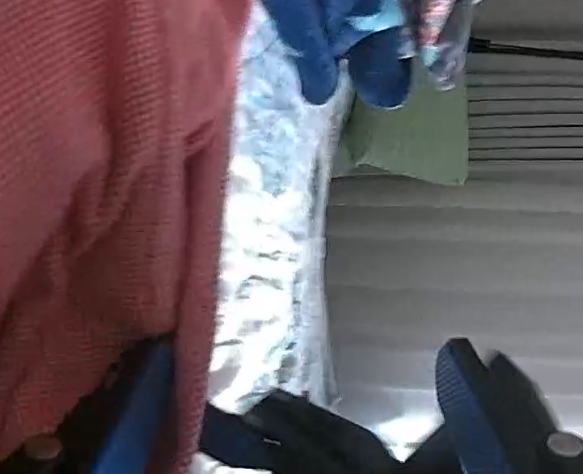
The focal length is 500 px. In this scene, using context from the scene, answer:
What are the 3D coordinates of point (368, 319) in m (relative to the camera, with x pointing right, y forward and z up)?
(0.193, 1.240, -0.210)

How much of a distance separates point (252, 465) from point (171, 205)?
106 millimetres

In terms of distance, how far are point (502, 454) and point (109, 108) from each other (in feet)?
0.327

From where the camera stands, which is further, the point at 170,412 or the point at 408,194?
the point at 408,194

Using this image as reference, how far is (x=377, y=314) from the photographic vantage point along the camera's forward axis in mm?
1232

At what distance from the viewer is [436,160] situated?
3.312 feet

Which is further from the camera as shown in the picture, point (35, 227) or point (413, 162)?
point (413, 162)

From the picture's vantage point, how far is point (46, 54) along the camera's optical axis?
79mm

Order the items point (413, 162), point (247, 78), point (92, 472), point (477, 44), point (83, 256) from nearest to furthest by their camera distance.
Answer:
point (92, 472) < point (83, 256) < point (247, 78) < point (413, 162) < point (477, 44)

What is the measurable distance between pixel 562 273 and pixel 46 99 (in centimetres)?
121.6

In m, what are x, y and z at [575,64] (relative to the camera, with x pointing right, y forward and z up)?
(0.734, 1.082, 0.444)

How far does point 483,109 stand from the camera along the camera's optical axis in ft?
3.814

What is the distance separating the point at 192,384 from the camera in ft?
0.400

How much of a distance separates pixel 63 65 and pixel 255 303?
19.8 centimetres

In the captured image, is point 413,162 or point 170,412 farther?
point 413,162

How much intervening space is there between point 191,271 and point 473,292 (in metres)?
1.132

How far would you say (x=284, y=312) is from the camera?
0.316 metres

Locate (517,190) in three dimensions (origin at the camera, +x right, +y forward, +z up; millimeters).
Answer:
(552, 1125, 112)

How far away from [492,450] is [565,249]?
117.1 cm

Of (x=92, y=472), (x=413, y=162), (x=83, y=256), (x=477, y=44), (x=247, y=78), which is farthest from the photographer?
(x=477, y=44)

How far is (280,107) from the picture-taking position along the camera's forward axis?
0.317 m

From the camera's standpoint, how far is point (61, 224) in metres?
0.092

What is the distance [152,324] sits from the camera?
115mm
